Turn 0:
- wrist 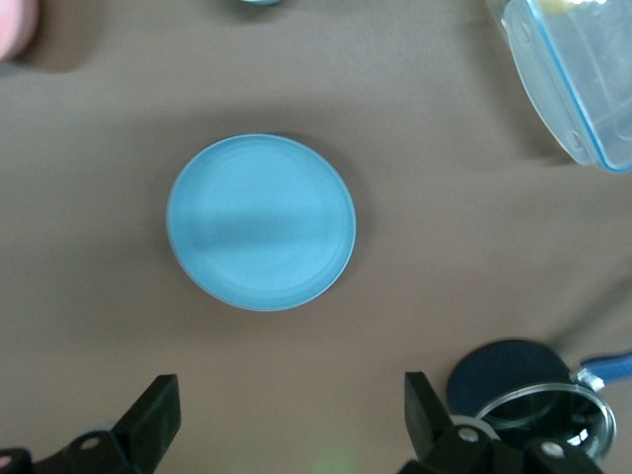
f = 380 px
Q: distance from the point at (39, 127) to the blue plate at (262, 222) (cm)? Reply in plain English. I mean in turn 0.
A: The distance from the point at (39, 127) to the blue plate at (262, 222) is 24.6 cm.
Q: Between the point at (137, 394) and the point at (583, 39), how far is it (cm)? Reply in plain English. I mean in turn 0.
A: Taking depth into account, the point at (583, 39) and the point at (137, 394) are 64.2 cm apart.
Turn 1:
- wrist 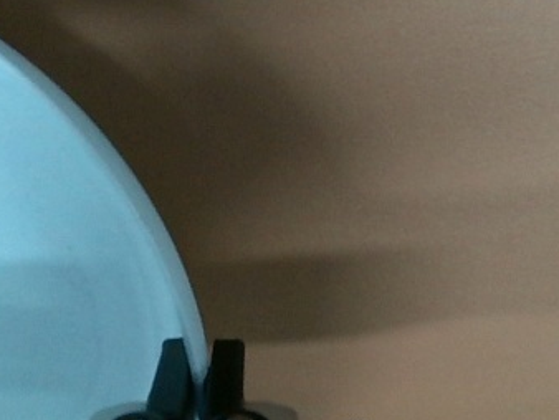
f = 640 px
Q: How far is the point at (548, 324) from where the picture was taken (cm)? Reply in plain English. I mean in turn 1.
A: From the lens, the point at (548, 324) is about 19.4 cm away.
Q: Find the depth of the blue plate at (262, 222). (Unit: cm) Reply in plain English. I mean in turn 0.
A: The blue plate at (262, 222) lies at roughly 42.3 cm from the camera.
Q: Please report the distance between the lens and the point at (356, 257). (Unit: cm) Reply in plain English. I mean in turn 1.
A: The point at (356, 257) lies at roughly 18.4 cm from the camera.
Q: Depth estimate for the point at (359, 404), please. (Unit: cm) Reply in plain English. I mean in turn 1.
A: Measured from the camera, the point at (359, 404) is 21.1 cm away.
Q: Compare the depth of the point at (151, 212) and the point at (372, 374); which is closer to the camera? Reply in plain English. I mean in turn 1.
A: In the depth comparison of the point at (151, 212) and the point at (372, 374), the closer one is the point at (151, 212).
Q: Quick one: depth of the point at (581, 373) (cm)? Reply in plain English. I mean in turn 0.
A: The camera sees the point at (581, 373) at a depth of 42.4 cm.
